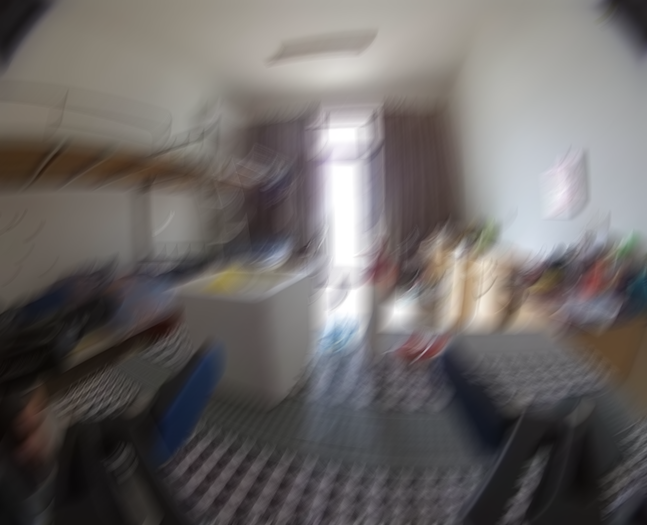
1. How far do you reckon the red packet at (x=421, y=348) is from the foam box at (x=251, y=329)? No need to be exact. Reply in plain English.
Best guess: 0.3m.
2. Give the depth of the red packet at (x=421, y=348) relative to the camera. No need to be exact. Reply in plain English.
The camera is 0.4m from the red packet at (x=421, y=348).
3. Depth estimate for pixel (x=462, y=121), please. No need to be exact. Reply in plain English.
2.7m, roughly.
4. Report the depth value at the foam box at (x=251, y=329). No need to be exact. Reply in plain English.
The camera is 0.3m from the foam box at (x=251, y=329).
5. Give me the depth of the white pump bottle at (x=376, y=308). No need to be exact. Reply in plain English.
Roughly 0.4m.
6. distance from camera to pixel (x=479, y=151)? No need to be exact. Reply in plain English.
The depth is 2.3m.
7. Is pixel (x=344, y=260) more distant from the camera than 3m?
Yes.
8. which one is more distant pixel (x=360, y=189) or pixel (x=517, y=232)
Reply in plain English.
Farther: pixel (x=360, y=189)
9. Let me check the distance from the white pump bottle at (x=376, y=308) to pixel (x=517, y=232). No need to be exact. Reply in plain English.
Looks like 1.9m.
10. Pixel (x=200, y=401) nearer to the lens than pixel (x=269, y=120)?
Yes.
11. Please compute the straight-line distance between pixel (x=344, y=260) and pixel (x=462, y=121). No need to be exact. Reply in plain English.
Around 2.7m.
